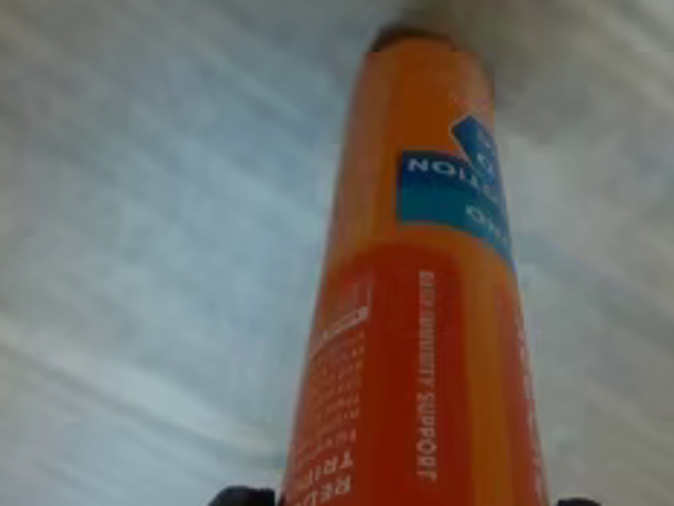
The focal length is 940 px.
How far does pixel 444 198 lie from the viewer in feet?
0.410

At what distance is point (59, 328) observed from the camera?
0.237 m

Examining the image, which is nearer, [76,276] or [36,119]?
[36,119]

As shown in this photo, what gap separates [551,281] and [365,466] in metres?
0.126

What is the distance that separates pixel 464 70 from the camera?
0.168 m

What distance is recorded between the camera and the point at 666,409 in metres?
0.217

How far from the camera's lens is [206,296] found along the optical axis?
22.4 cm

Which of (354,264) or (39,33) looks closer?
(354,264)

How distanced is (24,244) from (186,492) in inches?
3.30

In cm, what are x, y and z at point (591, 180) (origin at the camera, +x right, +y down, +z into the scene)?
(5.2, -1.5, 18.8)

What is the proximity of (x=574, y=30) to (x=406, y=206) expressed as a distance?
7.0 cm

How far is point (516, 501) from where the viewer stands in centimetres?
8.5

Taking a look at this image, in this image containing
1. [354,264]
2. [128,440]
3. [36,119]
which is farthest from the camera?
[128,440]

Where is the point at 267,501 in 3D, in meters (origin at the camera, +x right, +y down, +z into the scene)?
(-0.006, 0.024, 0.093)

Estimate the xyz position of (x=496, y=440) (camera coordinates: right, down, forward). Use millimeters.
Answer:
(15, 18, 90)

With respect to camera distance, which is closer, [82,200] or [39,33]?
[39,33]

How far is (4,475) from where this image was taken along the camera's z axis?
0.273 metres

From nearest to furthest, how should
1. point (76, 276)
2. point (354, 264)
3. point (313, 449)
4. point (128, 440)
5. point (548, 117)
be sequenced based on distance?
point (313, 449)
point (354, 264)
point (548, 117)
point (76, 276)
point (128, 440)

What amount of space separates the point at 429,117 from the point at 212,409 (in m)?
0.124

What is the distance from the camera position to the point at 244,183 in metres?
0.204

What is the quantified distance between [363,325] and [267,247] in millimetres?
110

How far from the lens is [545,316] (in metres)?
0.209

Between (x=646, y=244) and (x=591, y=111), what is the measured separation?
0.033 m
